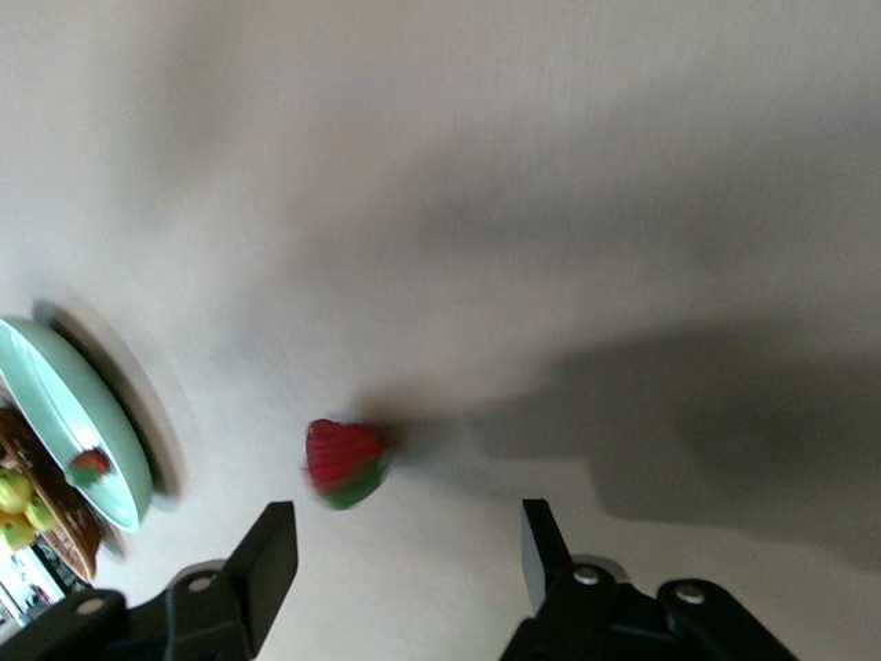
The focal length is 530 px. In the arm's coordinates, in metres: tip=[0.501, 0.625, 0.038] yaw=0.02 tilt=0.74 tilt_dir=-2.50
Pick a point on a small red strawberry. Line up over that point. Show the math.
Small red strawberry: at (90, 464)
Going straight down, the gripper lands at: (472, 460)
Gap right in the picture: about -0.360 m
Gap up in the picture: about -0.181 m
Picture right, in the arm's axes = (cos(yaw), sin(yaw)) = (cos(0.02), sin(0.02)) = (1.000, 0.020)
Picture up, in the arm's axes = (-sin(yaw), cos(yaw)) = (-0.020, 1.000)
Move = gap right * picture right + gap up * picture up = -0.360 * (1.000, 0.020) + (-0.181) * (-0.020, 1.000) = (-0.356, -0.188) m
New position = tip + move = (0.501, 0.625) + (-0.356, -0.188) = (0.145, 0.437) m
Length of the move = sqrt((-0.356)^2 + (-0.188)^2) = 0.403 m
Lined up before moving (within 0.02 m)? 0.403 >= 0.02, so no
